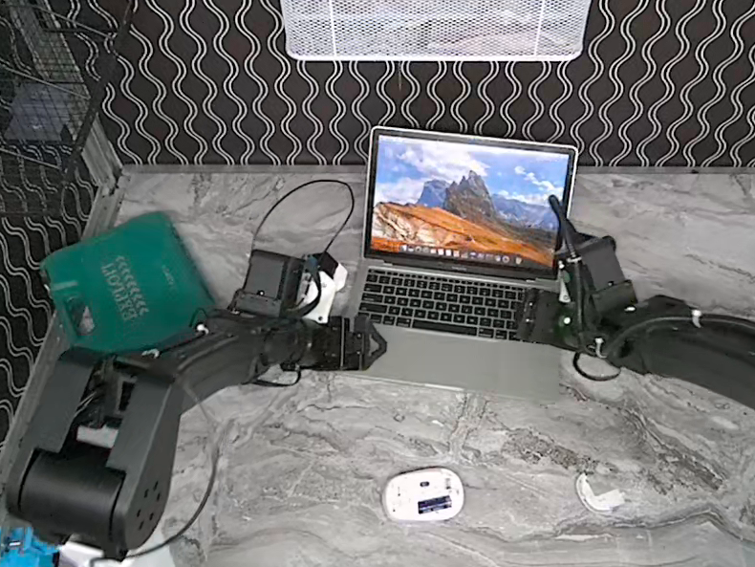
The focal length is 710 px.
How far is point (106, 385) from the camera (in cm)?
53.6
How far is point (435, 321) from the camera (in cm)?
102.4
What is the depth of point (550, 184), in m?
1.045
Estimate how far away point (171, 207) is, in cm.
119.4
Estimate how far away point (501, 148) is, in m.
1.040
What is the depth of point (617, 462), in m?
0.912
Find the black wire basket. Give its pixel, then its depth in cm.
(15, 88), 99.8 cm
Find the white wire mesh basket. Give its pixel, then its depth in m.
(339, 0), 1.048 m
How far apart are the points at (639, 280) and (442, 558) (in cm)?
51.1
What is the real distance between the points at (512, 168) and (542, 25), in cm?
22.1
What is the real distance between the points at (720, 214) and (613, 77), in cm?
29.1
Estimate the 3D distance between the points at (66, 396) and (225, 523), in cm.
42.3
